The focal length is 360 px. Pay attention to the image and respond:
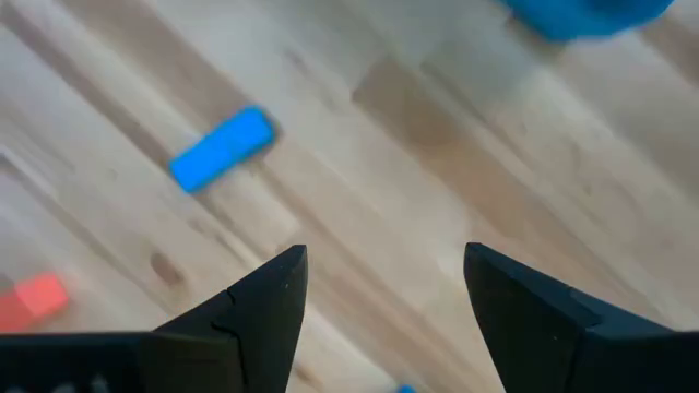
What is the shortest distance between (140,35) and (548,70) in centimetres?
27.7

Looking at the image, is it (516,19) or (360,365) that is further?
(360,365)

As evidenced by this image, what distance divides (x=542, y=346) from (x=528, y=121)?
7.23 inches

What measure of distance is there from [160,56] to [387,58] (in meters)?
0.163

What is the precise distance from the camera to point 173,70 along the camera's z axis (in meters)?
0.252

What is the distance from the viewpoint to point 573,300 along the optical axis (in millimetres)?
68

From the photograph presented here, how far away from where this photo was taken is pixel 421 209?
24.0 cm

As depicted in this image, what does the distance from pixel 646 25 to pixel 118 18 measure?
0.342m

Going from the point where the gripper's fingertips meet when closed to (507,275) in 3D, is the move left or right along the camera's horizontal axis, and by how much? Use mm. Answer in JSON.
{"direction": "right", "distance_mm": 24}

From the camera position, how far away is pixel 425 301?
25.1 centimetres

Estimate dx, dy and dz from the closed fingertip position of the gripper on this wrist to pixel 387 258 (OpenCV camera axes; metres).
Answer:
(0.011, 0.024, 0.141)

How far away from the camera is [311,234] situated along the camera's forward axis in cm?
25.6

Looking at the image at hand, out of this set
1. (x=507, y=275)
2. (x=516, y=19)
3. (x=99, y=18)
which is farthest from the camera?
(x=99, y=18)

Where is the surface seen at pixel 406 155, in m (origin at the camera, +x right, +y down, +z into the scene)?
(0.033, -0.028, 0.235)

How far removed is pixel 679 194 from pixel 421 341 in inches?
7.41

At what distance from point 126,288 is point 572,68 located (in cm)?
36.5

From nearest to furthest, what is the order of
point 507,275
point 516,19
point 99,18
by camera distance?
1. point 507,275
2. point 516,19
3. point 99,18

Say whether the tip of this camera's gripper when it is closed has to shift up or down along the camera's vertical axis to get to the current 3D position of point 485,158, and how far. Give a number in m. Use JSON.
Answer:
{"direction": "up", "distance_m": 0.043}

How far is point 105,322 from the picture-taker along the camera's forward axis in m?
0.302

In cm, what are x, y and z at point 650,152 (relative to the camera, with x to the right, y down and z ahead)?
(17.7, -2.7, 21.2)

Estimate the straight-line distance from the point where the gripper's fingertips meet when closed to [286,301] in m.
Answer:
0.038

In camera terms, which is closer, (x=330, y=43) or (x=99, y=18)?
(x=330, y=43)

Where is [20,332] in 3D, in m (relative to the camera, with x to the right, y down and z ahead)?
(-0.278, 0.111, 0.290)

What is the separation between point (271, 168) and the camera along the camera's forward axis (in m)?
0.252

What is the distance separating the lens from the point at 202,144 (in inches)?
9.57

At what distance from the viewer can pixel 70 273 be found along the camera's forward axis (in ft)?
0.981

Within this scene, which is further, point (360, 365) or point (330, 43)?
point (360, 365)
